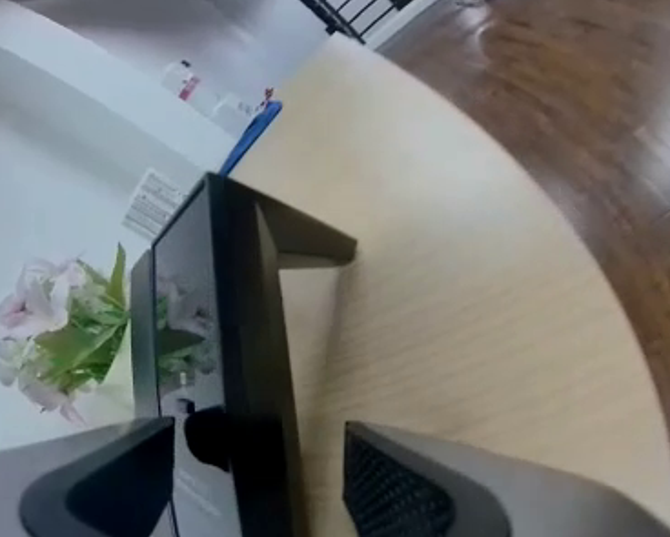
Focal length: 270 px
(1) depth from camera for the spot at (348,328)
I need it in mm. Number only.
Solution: 154
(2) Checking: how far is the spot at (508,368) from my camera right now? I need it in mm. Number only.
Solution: 95
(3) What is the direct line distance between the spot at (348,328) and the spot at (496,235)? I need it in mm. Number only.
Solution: 87
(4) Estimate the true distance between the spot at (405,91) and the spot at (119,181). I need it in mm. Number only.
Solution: 1287
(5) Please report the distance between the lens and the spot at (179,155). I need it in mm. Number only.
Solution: 1036
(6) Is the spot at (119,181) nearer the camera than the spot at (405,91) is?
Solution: No
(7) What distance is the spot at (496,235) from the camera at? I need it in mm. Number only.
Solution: 123
